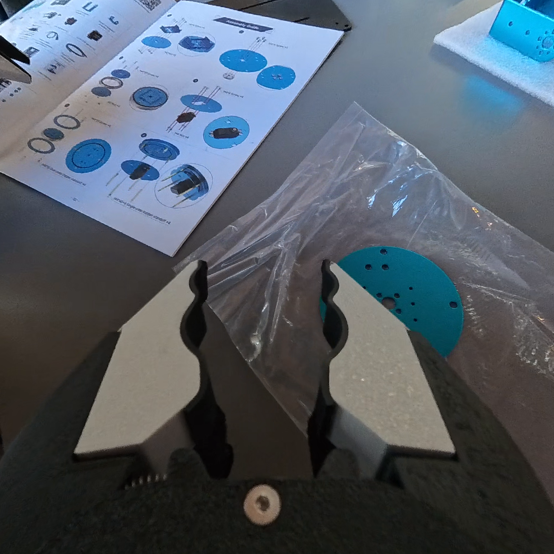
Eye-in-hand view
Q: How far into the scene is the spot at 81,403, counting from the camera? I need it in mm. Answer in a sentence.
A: I'd estimate 67 mm.
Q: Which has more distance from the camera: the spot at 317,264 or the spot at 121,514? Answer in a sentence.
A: The spot at 317,264 is the farther one.
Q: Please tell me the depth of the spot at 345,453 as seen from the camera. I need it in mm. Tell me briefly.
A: About 58 mm from the camera.
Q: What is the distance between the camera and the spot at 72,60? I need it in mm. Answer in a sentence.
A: It's about 318 mm away.
